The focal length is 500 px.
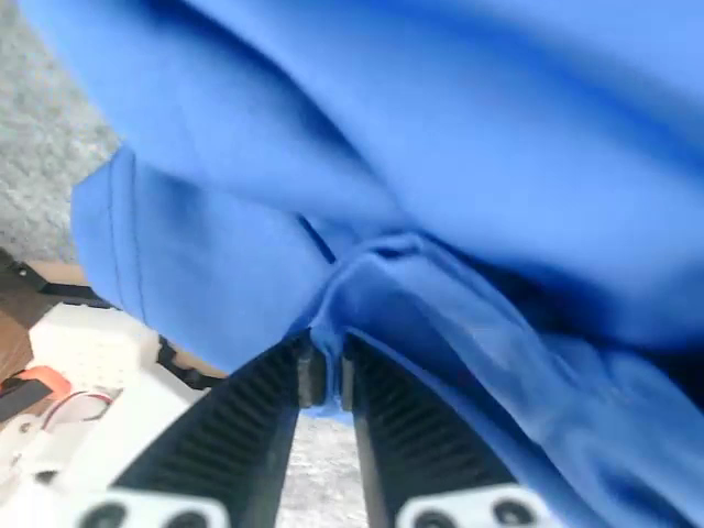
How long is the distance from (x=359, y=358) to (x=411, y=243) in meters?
0.031

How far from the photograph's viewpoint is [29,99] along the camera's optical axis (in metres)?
0.146

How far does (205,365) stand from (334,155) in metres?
0.133

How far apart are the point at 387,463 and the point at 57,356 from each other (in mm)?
183

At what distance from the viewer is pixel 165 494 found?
3.07 inches

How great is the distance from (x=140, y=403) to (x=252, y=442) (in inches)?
5.52

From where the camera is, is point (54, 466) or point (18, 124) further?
point (54, 466)

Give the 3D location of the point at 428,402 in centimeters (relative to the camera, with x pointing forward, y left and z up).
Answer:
(10.4, -1.7, -2.9)

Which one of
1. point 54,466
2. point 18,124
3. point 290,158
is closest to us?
point 290,158

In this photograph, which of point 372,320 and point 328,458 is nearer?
point 372,320

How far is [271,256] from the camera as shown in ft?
0.485

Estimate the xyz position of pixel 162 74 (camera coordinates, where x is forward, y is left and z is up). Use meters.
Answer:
(0.113, 0.042, 0.042)

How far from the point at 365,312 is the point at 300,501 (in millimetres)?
185

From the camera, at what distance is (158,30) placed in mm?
110

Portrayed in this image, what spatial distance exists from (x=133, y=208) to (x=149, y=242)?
0.039 feet

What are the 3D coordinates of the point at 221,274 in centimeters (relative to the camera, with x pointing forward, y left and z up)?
(16.1, 4.1, -0.5)

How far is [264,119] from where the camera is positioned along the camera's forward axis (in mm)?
116

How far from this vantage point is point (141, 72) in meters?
0.114

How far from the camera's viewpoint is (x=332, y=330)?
0.435 ft

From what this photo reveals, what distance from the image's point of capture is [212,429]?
0.306ft

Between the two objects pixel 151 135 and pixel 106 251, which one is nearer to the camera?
pixel 151 135

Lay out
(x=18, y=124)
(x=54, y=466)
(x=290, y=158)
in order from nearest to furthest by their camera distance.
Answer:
1. (x=290, y=158)
2. (x=18, y=124)
3. (x=54, y=466)

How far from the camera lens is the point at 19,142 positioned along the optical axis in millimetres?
158
